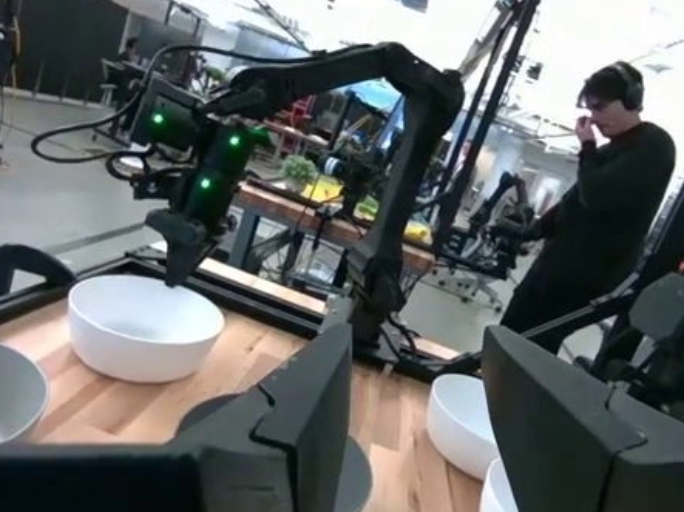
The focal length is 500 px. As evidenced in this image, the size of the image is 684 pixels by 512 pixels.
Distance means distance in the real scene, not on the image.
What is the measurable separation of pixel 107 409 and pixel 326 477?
443mm

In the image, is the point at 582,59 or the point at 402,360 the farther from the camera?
the point at 582,59

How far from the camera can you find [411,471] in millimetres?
512

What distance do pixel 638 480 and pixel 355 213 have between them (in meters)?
1.68

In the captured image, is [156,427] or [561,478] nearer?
[561,478]

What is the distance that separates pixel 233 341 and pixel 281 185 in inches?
50.96

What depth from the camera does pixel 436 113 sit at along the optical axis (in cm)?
63.8

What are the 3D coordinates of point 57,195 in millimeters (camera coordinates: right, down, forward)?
(-1863, -400, 3432)

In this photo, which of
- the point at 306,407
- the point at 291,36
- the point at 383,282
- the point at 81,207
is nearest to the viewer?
the point at 306,407

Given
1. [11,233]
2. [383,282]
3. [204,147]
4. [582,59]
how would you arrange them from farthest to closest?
[582,59] > [11,233] > [383,282] > [204,147]

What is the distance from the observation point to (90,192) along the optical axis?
12.033ft

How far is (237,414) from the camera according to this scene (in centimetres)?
6.8

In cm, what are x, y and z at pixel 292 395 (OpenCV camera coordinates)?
(-0.7, 2.0, 7.3)

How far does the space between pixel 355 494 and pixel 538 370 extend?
34.4 cm

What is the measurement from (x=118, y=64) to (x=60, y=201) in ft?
7.49

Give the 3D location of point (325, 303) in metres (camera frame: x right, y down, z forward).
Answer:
(-0.027, 0.081, 0.866)

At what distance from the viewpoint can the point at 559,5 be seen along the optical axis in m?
3.91

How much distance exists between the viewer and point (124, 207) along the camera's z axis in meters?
3.63

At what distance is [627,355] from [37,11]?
5.52m

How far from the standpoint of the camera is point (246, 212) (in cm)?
177.0

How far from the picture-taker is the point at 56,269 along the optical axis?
61.0cm

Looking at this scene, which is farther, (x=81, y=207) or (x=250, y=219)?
(x=81, y=207)

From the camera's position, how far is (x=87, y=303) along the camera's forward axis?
0.54 m
